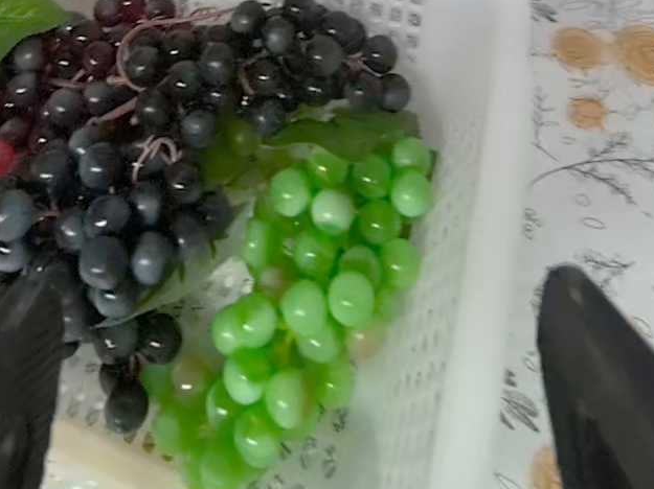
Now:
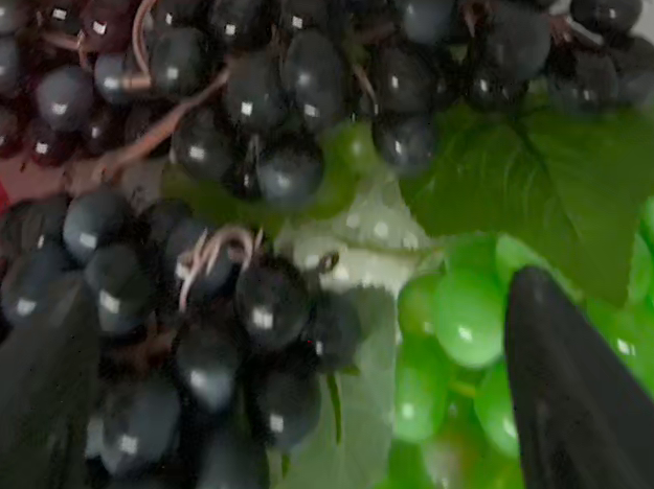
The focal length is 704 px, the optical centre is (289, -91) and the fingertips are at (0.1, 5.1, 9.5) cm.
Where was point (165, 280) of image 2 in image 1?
[126, 165]
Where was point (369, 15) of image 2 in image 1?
[250, 47]
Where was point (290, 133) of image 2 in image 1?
[202, 103]
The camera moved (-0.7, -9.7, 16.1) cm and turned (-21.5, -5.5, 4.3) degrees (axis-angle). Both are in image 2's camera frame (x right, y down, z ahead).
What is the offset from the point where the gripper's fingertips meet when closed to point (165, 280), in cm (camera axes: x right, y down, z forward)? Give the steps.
In image 1: (126, 165)
Lens distortion: small
With the camera's turn undone = (126, 165) rotated by (21.5, 5.5, -4.3) degrees = (213, -103)
Shift in y = -103 - 280 = -383 px
Pixels from centre = -103 - (-91) = -12 px
Depth = (focal length · move down - pixels from centre · move ahead) / shift = (704 · (-9.7) - (-12) · 16.1) / (-383) = (-6828.8 - (-193.2)) / (-383) = -6635.6 / (-383) = 17.3 cm
Right of the camera ≈ -3.1 cm
Down from the camera ≈ 8.5 cm
Offset = (right, down, depth) - fingertips = (-3.1, 8.5, 17.3) - (0.1, 5.1, 9.5) = (-3.2, 3.4, 7.8) cm
Between the fingers? no
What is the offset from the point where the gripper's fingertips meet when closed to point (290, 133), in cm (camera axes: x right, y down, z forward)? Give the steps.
In image 1: (202, 103)
Lens distortion: small
With the camera's turn undone = (202, 103) rotated by (21.5, 5.5, -4.3) degrees = (277, -163)
Shift in y = -163 - 133 = -296 px
Pixels from centre = -163 - (-91) = -72 px
Depth = (focal length · move down - pixels from centre · move ahead) / shift = (704 · (-9.7) - (-72) · 16.1) / (-296) = (-6828.8 - (-1159.2)) / (-296) = -5669.6 / (-296) = 19.2 cm
Right of the camera ≈ 0.0 cm
Down from the camera ≈ 5.7 cm
Offset = (right, down, depth) - fingertips = (0.0, 5.7, 19.2) - (0.1, 5.1, 9.5) = (-0.1, 0.6, 9.7) cm
Between the fingers? no
